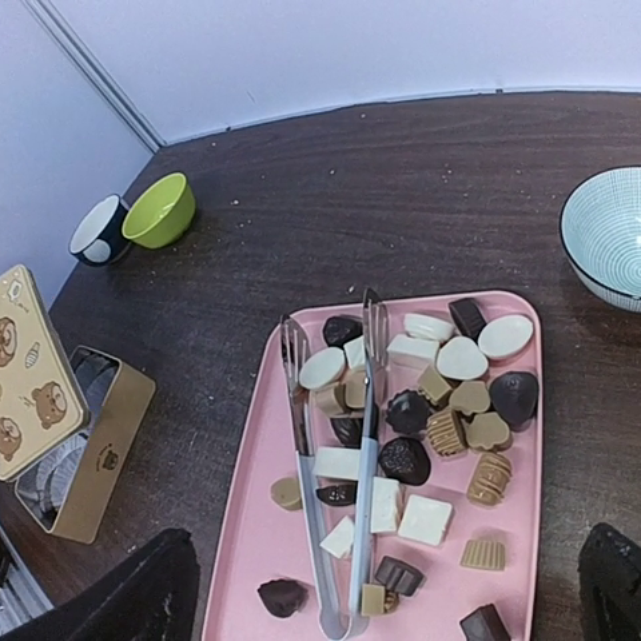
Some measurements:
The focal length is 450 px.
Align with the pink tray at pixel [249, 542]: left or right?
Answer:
Left
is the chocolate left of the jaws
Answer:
Nope
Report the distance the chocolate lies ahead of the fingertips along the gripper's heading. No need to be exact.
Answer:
15 centimeters
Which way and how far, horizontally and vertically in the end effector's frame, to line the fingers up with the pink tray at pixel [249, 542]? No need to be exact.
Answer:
10 centimeters left, 18 centimeters down
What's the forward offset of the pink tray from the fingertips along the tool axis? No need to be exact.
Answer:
14 centimeters
